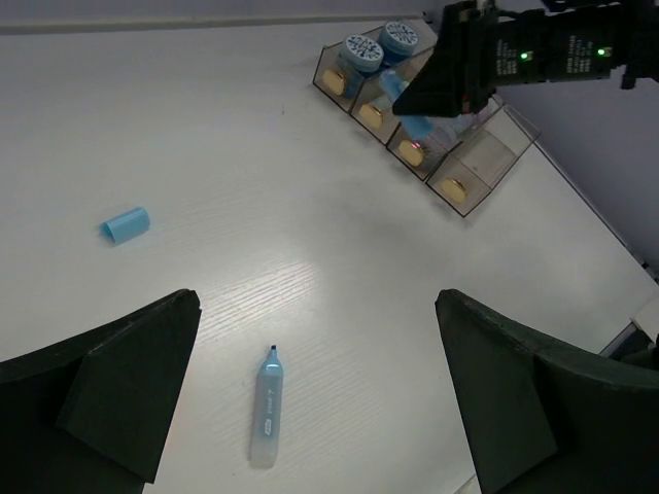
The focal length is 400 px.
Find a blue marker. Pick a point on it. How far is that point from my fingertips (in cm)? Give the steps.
Where the fingertips would meet: at (316, 296), depth ≈ 14.9 cm
Blue marker: at (264, 450), depth ≈ 34.4 cm
Forward = object depth − fingertip depth = 34.4 − 14.9 = 19.5 cm
Right of the fingertips ≈ -5.3 cm
Down from the fingertips ≈ 15.3 cm
Total distance = √(forward² + right² + down²) = √(19.5² + (-5.3)² + 15.3²) = 25.3 cm
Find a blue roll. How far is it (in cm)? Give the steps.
Pixel: (125, 226)
Opposite edges: (106, 236), (147, 215)
Size in the image = √((147 − 106)² + (236 − 215)²) = 46 px
Physical size ≈ 4.3 cm
Distance = focal length × physical size ÷ size in the image = 400 × 4.3 ÷ 46 = 37.4 cm
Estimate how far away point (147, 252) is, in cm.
40.3
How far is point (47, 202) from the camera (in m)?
0.395
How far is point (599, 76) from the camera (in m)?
0.327
